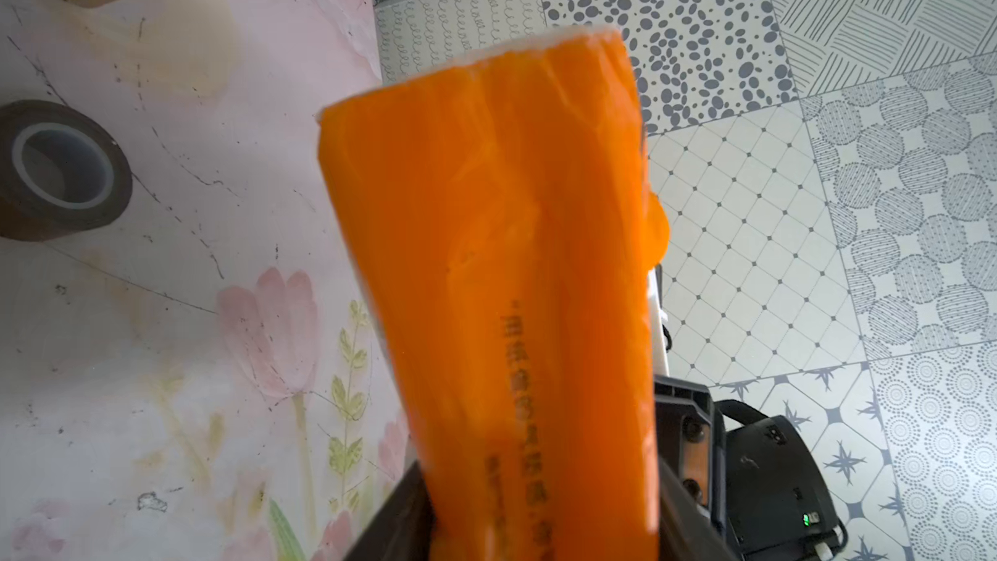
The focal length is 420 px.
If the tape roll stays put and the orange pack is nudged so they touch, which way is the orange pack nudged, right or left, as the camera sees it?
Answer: left
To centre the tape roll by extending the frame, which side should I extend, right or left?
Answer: left
